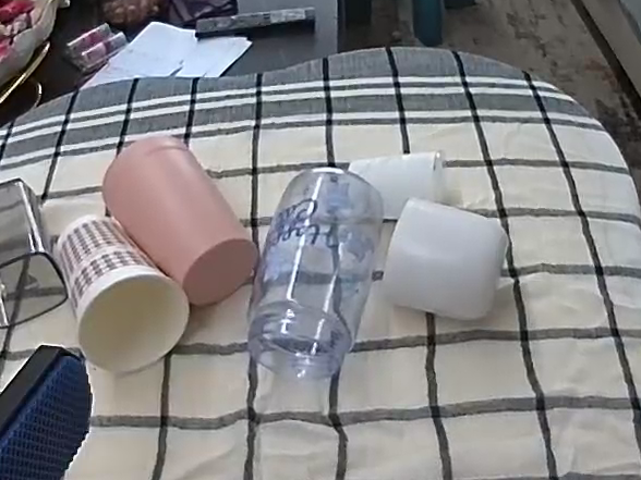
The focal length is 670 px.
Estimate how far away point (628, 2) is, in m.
1.067
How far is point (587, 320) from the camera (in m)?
0.402
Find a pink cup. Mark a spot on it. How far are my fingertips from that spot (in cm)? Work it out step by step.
Where the fingertips would meet: at (372, 346), depth: about 12.9 cm
Pink cup: at (160, 194), depth: about 41.8 cm
Ahead = object depth - fingertip depth = 41.8 - 12.9 = 28.9 cm
Right of the fingertips: about -13.4 cm
Down from the fingertips: about -1.5 cm
Distance = sqrt(ahead^2 + right^2 + down^2) = sqrt(28.9^2 + (-13.4)^2 + (-1.5)^2) = 31.9 cm
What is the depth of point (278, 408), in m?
0.370
